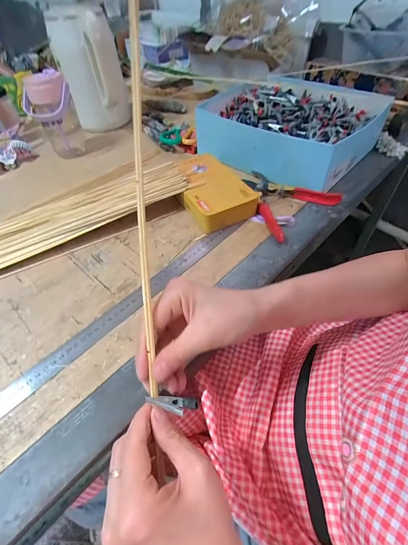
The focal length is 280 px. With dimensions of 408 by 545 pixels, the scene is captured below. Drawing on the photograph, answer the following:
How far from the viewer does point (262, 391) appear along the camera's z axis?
36.6cm

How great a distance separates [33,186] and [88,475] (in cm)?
57.0

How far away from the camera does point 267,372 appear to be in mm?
380

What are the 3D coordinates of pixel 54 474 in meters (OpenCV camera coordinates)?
(-0.138, 0.187, 0.260)

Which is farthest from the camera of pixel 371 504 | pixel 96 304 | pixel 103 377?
pixel 96 304

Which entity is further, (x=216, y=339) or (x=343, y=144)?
(x=343, y=144)

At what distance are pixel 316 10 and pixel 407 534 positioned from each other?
1149 mm

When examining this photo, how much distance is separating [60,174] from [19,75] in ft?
1.426

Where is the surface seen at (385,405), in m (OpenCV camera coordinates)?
(0.137, 0.100, 0.211)

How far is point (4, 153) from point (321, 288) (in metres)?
0.740

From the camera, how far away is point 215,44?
807mm

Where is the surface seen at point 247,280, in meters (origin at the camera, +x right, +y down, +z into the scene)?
(0.062, 0.011, 0.402)

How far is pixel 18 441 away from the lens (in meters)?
0.284

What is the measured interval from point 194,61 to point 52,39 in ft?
1.373

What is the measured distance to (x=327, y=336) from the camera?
1.283 ft

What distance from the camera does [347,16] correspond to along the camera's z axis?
941mm

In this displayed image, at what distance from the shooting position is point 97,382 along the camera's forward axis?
0.318 metres

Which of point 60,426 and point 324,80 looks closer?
point 60,426

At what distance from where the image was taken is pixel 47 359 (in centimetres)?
33.5

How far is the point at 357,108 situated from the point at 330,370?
0.568 m

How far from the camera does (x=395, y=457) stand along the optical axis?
19.6 cm

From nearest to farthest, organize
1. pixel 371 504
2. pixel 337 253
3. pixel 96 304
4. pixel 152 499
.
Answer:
pixel 152 499, pixel 371 504, pixel 96 304, pixel 337 253

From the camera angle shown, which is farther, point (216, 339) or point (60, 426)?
point (60, 426)
